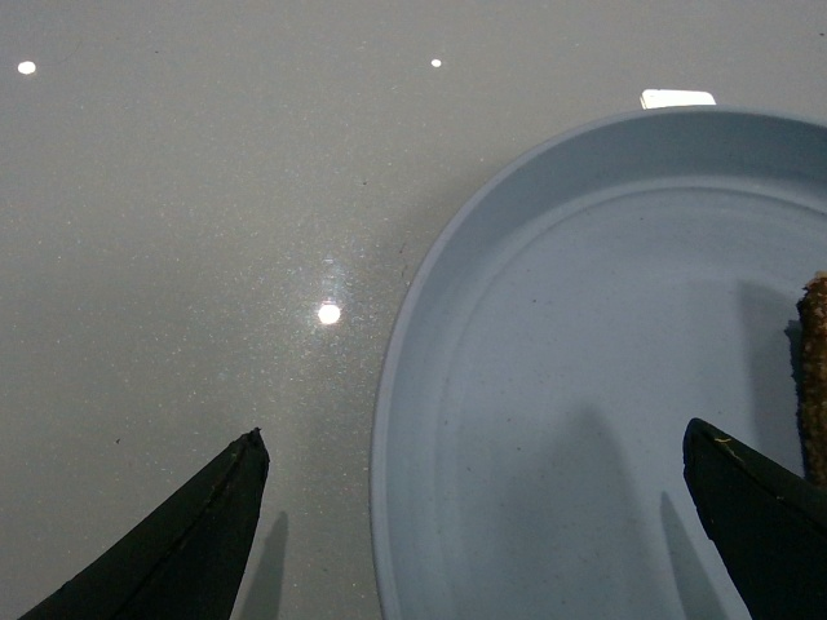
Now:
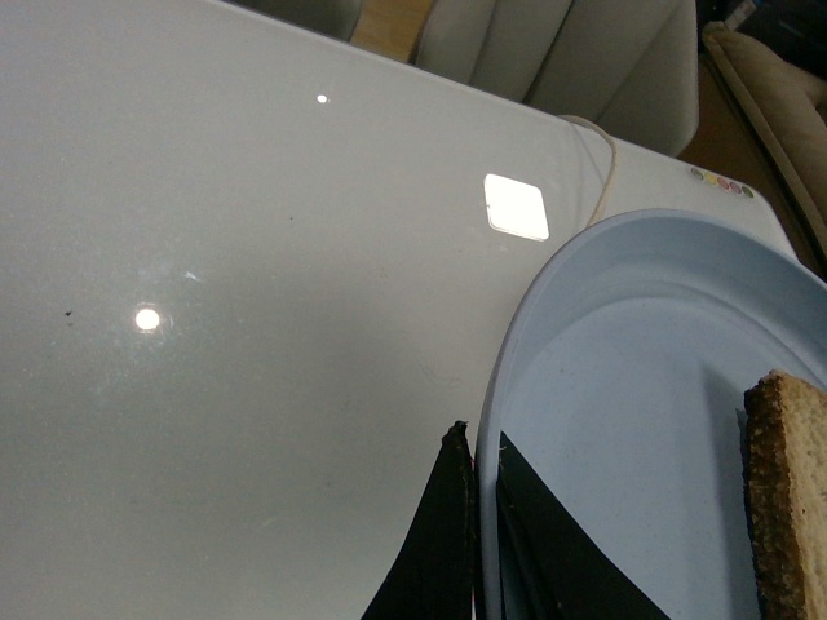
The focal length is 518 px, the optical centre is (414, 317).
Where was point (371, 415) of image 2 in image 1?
out of view
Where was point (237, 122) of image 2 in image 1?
out of view
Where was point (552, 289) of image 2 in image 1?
moved
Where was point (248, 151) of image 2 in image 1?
out of view
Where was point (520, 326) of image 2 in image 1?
moved
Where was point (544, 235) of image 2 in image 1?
out of view
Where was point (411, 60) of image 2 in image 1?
out of view
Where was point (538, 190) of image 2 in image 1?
out of view
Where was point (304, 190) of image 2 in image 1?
out of view
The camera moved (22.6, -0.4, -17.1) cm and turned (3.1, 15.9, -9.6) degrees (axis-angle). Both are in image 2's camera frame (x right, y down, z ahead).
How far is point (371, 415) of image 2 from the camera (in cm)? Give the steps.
In image 1: out of view, so can't triangulate
Estimated depth: about 37.4 cm
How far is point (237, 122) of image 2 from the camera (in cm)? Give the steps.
In image 1: out of view, so can't triangulate
Estimated depth: about 46.6 cm
